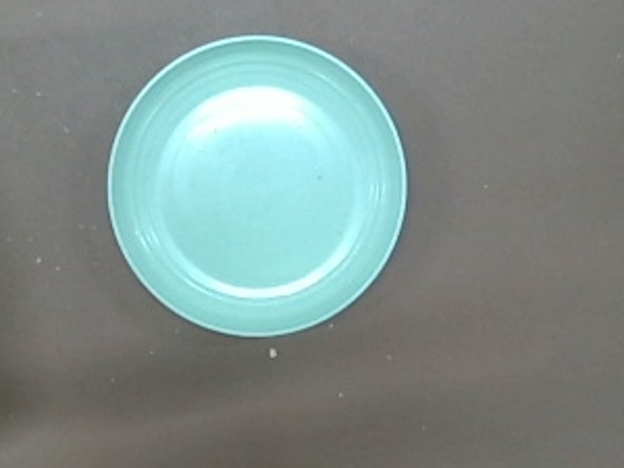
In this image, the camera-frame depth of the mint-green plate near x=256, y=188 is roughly 55.5 centimeters.
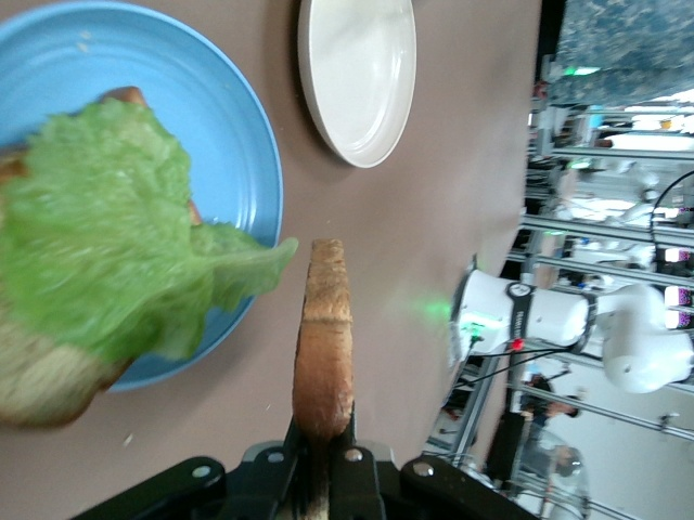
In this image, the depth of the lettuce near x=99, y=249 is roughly 18.4 centimeters.
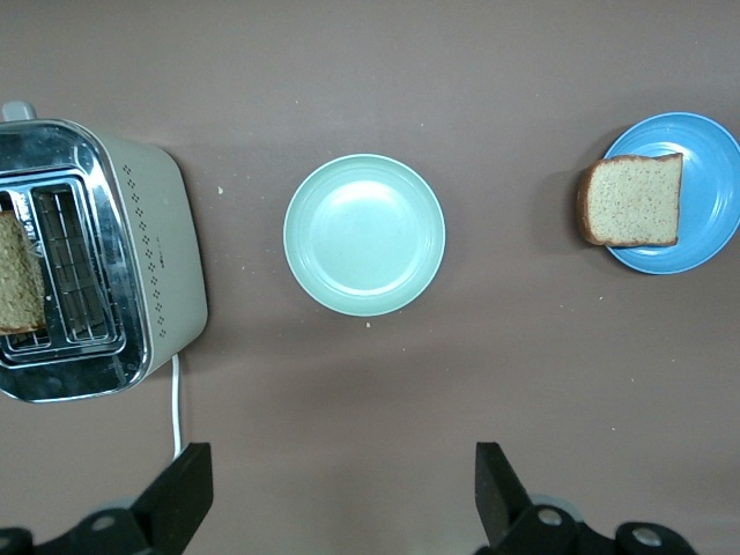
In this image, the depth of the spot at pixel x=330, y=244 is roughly 56.7 centimeters.
